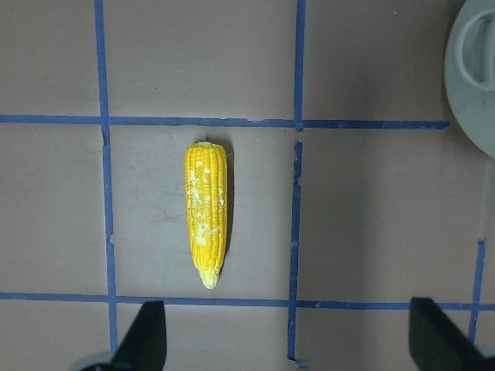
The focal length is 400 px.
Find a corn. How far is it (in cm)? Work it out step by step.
Location: (208, 212)
Edge pixels: (205, 141), (209, 288)
Size in pixels = √((209 − 205)² + (288 − 141)²) = 147 px
Physical size ≈ 18.8 cm
Distance = focal length × physical size / size in pixels = 400 × 18.8 / 147 = 51.2 cm
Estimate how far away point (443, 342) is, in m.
0.12
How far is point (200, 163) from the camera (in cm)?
46.6
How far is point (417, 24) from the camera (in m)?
0.47
